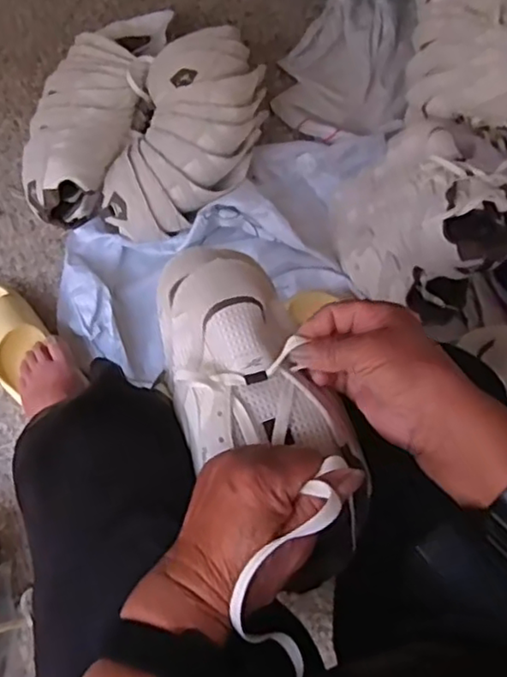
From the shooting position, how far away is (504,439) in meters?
0.36

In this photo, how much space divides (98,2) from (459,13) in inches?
25.41

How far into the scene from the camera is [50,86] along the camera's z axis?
3.098 feet

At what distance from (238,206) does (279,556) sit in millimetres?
675

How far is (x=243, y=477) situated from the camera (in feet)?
1.13

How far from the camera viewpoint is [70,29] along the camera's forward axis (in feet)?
3.67

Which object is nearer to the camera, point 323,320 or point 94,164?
point 323,320

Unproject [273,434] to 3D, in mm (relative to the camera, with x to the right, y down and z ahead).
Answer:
(12, 63, 417)

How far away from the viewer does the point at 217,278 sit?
0.43 meters

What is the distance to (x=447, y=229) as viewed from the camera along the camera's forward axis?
766 millimetres

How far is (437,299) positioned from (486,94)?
0.30 metres

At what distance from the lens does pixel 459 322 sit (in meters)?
0.90

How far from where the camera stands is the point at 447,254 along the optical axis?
2.517 feet

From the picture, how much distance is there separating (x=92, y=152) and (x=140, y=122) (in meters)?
0.16

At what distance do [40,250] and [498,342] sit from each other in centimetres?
65.7

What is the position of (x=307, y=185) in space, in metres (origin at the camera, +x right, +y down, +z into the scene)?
(0.085, -0.249, 1.026)

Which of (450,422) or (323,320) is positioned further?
(323,320)

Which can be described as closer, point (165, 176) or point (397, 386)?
point (397, 386)

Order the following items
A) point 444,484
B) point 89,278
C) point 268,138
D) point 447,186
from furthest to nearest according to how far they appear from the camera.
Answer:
point 268,138 > point 89,278 > point 447,186 > point 444,484

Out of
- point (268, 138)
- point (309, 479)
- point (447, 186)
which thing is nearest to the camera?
point (309, 479)

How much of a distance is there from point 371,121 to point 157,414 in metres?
0.80

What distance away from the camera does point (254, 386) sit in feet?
1.41

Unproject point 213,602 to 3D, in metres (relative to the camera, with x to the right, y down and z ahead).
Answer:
(-0.022, 0.137, 0.332)
